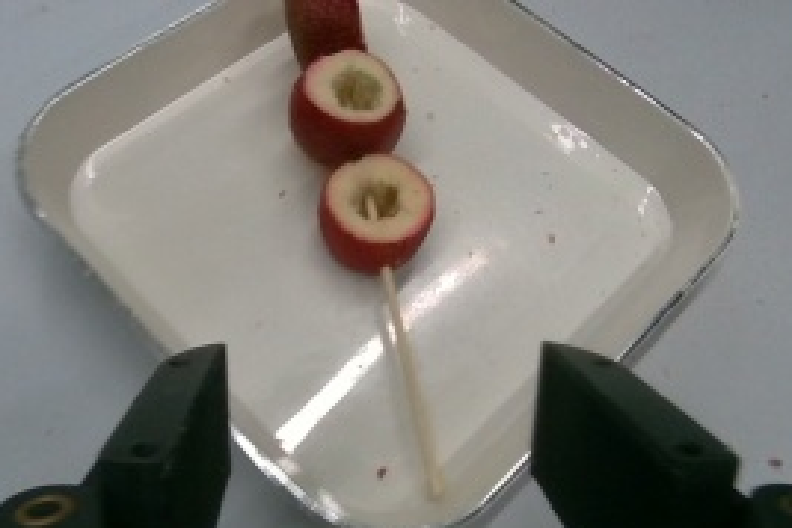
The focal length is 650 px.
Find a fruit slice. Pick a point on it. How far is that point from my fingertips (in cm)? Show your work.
Where the fingertips would meet: at (369, 399), depth ≈ 11.4 cm
Fruit slice: at (348, 102), depth ≈ 17.2 cm
Forward = object depth - fingertip depth = 17.2 - 11.4 = 5.8 cm
Right of the fingertips ≈ -0.1 cm
Down from the fingertips ≈ -7.5 cm
Distance = √(forward² + right² + down²) = √(5.8² + (-0.1)² + (-7.5)²) = 9.5 cm
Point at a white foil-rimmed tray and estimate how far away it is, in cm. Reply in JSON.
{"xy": [588, 200], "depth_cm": 18.6}
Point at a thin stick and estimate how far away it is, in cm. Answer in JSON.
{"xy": [387, 274], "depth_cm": 16.5}
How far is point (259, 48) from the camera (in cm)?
20.2
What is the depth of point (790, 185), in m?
0.196
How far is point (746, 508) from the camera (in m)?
0.067
